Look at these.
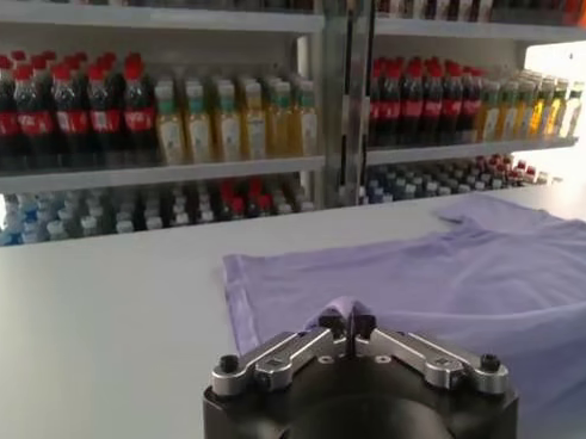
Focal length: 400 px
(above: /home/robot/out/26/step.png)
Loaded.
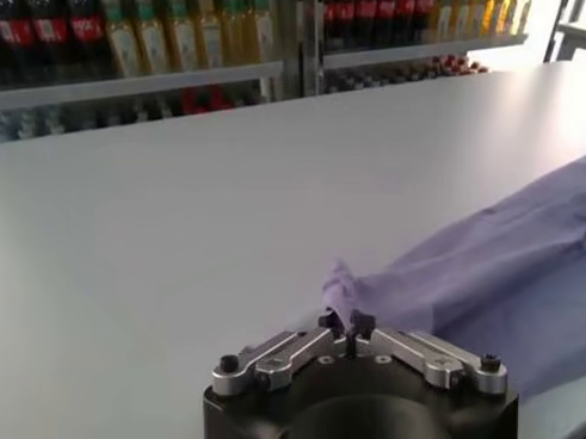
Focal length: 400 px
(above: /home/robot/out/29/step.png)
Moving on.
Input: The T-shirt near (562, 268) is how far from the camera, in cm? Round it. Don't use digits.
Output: thirty centimetres
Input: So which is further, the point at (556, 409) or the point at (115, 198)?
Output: the point at (115, 198)
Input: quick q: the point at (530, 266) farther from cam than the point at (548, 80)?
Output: no
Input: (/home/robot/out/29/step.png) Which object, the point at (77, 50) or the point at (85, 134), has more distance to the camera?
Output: the point at (77, 50)
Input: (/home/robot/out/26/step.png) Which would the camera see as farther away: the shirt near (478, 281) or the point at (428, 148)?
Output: the point at (428, 148)
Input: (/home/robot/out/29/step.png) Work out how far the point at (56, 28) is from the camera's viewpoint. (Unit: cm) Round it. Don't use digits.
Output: ninety-three centimetres
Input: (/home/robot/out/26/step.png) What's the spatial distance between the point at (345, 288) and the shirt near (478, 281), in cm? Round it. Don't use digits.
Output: fifteen centimetres
